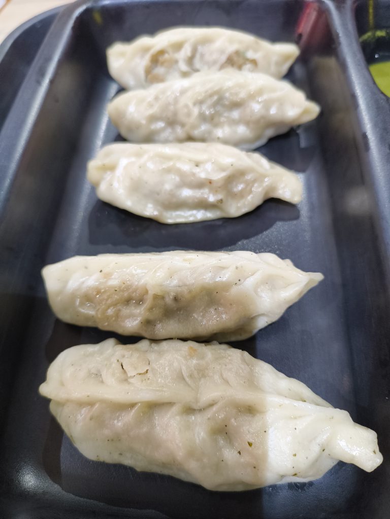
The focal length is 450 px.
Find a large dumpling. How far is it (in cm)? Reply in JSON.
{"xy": [200, 414], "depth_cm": 12.2}
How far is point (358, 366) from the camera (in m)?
0.145
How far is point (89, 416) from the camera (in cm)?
12.6
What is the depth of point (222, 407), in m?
0.121
